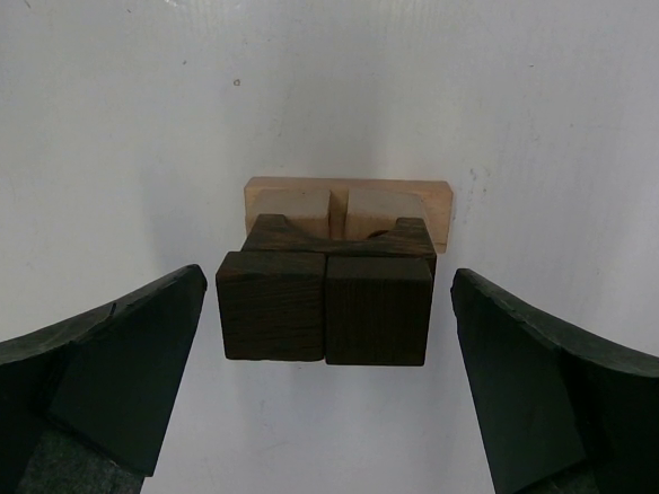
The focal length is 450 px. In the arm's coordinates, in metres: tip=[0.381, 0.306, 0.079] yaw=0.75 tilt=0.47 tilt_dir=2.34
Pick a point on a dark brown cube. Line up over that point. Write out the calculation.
Dark brown cube: at (269, 290)
Spot straight below the gripper: (326, 275)
Offset right in the picture ≈ -0.015 m
Offset up in the picture ≈ 0.011 m, after correcting for the viewing angle (in raw pixels, the point is below the landing spot)
Picture right, in the arm's axes = (cos(yaw), sin(yaw)) = (cos(0.75), sin(0.75)) = (0.732, 0.682)
Picture up, in the arm's axes = (-sin(yaw), cos(yaw)) = (-0.682, 0.732)
Move = offset right × picture right + offset up × picture up = -0.015 × (0.732, 0.682) + 0.011 × (-0.682, 0.732) = (-0.018, -0.002) m
Goal = tip + move = (0.381, 0.306) + (-0.018, -0.002) = (0.363, 0.304) m
Distance to move = √((-0.018)² + (-0.002)²) = 0.018 m
Lined up to begin with (within 0.02 m)? 0.018 < 0.02, so yes
